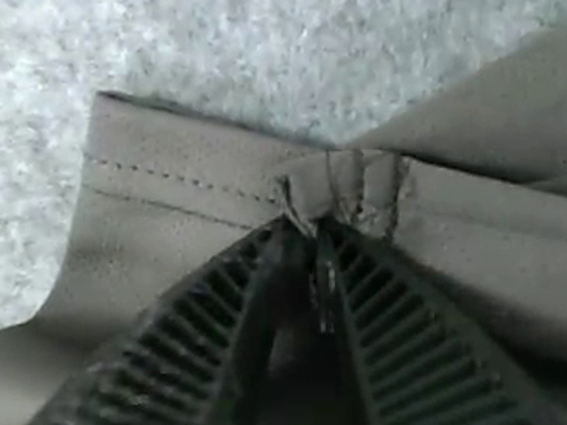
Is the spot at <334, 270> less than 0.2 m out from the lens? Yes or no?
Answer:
yes
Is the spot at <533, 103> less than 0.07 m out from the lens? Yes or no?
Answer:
no
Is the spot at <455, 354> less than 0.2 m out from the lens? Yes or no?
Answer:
yes
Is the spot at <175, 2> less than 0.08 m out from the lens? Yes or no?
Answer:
no
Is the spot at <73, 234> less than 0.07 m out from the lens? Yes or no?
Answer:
no
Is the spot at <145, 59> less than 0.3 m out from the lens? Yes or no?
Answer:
yes
